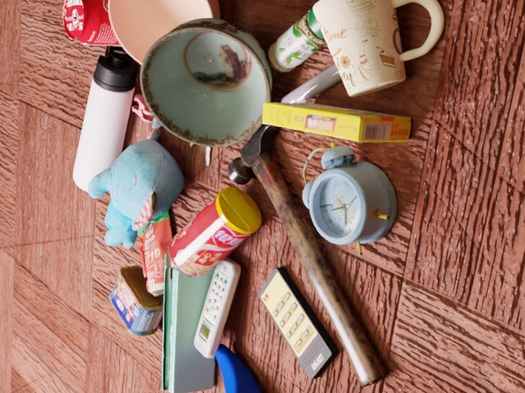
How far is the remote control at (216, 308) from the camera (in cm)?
111.4
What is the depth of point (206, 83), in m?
0.966
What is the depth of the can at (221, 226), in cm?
107.6
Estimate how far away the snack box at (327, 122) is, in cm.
88.4
